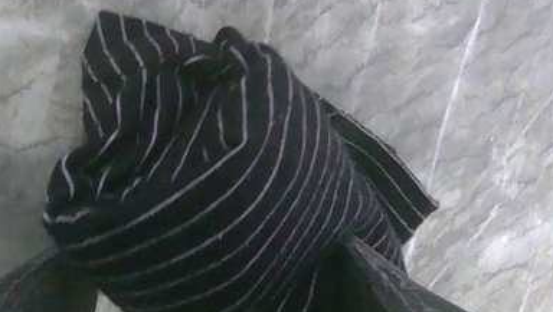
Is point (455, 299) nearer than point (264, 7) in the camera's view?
No

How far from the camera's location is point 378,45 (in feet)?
0.591

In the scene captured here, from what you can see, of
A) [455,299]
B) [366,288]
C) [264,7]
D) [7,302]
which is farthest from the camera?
[455,299]

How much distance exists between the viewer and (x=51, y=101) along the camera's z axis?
0.135 m

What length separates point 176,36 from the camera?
142mm

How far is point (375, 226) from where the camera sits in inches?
5.71

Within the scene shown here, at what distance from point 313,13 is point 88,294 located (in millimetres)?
91

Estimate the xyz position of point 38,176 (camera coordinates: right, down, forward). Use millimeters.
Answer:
(-54, 5, 138)

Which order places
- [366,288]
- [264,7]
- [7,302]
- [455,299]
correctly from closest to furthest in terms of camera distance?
[7,302] < [366,288] < [264,7] < [455,299]

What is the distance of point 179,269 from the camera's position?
11.7cm

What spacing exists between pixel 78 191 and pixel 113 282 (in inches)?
0.74

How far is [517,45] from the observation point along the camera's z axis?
212 mm

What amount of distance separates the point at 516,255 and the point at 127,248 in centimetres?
18.2

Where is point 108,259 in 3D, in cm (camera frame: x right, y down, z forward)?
(-3.2, 2.0, 11.5)

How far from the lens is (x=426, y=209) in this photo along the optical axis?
17.2 cm

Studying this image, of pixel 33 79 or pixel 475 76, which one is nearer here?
pixel 33 79

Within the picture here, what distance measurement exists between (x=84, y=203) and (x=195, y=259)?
0.024m

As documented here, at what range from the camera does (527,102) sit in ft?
0.736

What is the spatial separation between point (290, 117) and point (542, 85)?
13.6cm

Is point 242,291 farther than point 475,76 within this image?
No

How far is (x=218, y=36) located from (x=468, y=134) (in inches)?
4.00

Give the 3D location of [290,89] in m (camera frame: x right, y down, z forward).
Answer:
(0.003, -0.014, 0.130)

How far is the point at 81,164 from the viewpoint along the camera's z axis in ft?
0.404
